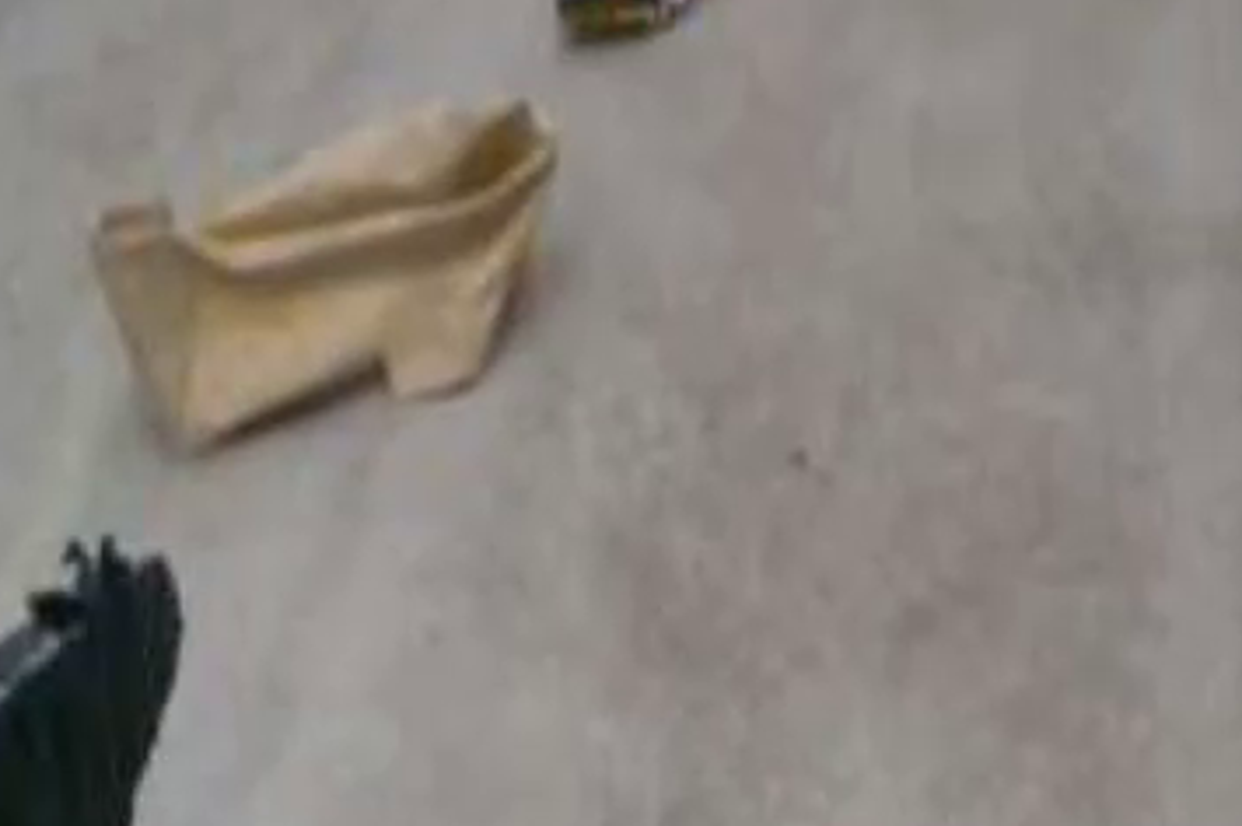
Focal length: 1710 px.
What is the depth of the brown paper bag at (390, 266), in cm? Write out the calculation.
Actual size ≈ 16.7 cm
Opposite edges: (131, 352), (536, 218)
Size in pixels = √((536 − 131)² + (352 − 218)²) = 427 px
Distance from the camera = focal length × actual size / size in pixels = 1710 × 16.7 / 427 = 66.9 cm
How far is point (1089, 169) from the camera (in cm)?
73.0
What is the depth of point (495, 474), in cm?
66.3
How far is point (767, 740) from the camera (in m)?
0.568
